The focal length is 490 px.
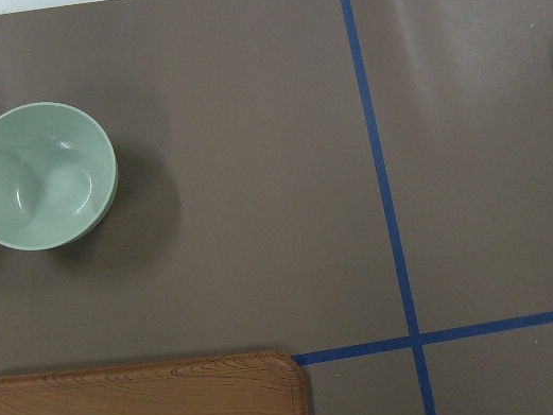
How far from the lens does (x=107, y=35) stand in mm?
523

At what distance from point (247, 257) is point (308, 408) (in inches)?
5.79

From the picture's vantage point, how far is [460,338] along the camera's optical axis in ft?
1.521

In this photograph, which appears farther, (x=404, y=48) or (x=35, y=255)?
(x=404, y=48)

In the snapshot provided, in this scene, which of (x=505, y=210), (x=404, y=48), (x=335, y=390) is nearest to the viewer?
(x=335, y=390)

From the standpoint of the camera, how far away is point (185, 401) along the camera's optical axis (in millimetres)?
439

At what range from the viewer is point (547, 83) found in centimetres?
51.2

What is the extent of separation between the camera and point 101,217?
1.462 feet

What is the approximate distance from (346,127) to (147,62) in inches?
8.67

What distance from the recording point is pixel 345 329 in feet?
1.525

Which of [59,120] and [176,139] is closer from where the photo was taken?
[59,120]

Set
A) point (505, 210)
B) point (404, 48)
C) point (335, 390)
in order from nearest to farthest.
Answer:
1. point (335, 390)
2. point (505, 210)
3. point (404, 48)

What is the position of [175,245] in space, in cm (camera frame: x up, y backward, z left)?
(-3.7, -48.0, 9.7)

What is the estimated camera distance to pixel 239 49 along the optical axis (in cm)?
52.0

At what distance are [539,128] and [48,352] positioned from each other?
1.733ft

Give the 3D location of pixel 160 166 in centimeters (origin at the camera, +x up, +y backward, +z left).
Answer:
(4.2, -49.5, 11.6)

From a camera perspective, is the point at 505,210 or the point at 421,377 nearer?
the point at 421,377

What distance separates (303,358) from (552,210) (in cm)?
28.5

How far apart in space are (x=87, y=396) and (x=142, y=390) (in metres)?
0.048

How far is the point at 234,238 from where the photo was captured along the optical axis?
481 millimetres

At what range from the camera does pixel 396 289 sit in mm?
472

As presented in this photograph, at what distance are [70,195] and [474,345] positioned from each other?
16.14 inches

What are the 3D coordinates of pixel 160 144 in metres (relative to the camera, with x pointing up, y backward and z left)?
(0.063, -0.500, 0.117)
